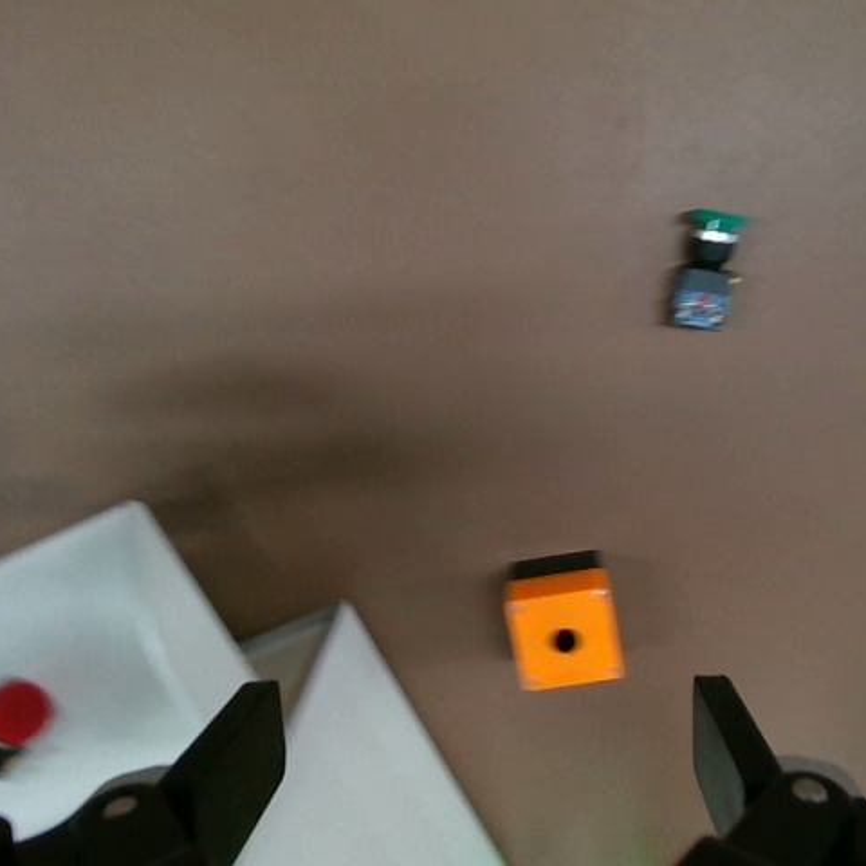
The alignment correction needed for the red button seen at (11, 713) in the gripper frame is 297mm left and 133mm down.
